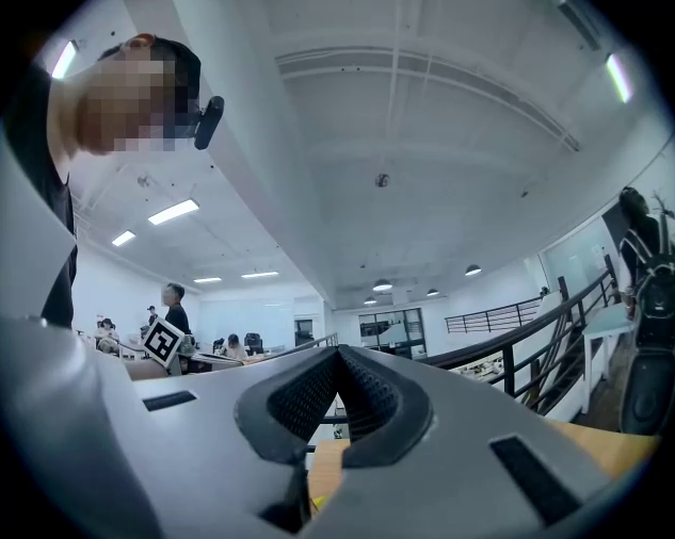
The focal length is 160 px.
depth from camera for the point at (x=465, y=323)
18.6 feet
depth from camera for the point at (x=362, y=154)
7.1 feet
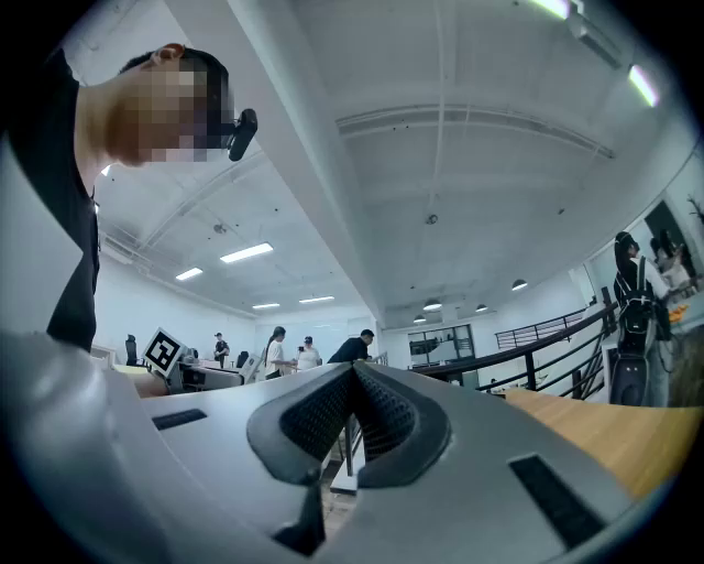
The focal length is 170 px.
depth from camera for the point at (x=458, y=184)
7.8 feet
depth from camera for the point at (x=397, y=241)
12.7 feet
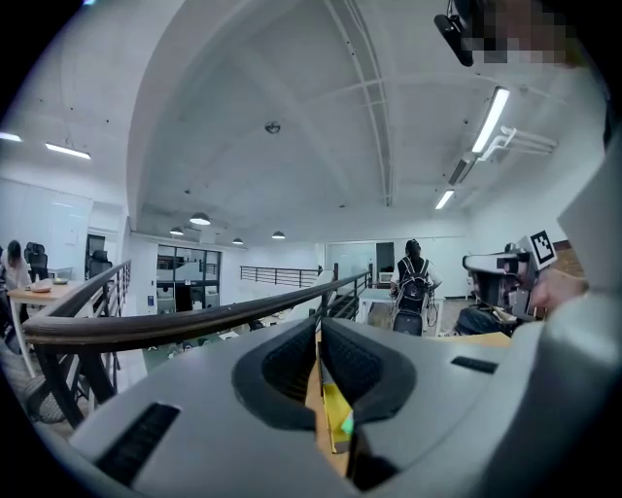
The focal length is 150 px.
depth from camera for the point at (x=375, y=160)
9.7 feet
depth from camera for the point at (x=227, y=166)
10.0 feet
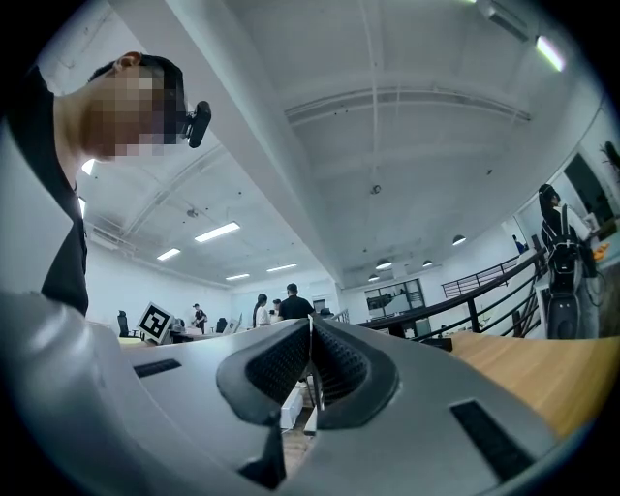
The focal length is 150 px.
depth from camera for the point at (x=381, y=139)
6.8 feet
depth from camera for the point at (x=408, y=330)
21.8 feet
